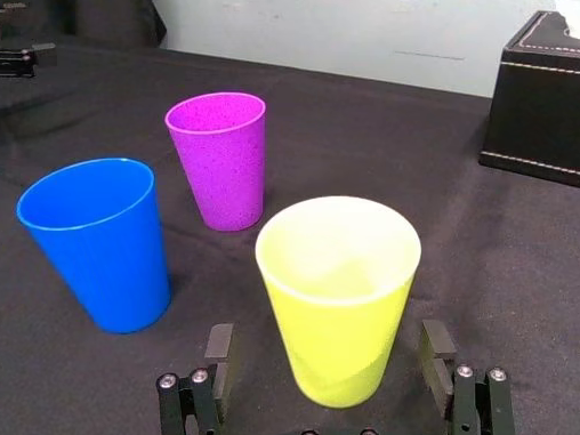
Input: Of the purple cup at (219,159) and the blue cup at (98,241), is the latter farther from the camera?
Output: No.
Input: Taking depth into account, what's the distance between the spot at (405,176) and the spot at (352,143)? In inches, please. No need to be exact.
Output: 3
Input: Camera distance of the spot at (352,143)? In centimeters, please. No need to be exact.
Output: 42
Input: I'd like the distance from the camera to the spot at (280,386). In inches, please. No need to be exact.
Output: 9
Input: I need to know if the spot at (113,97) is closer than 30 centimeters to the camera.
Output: No.
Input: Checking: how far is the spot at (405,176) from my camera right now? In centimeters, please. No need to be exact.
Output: 36
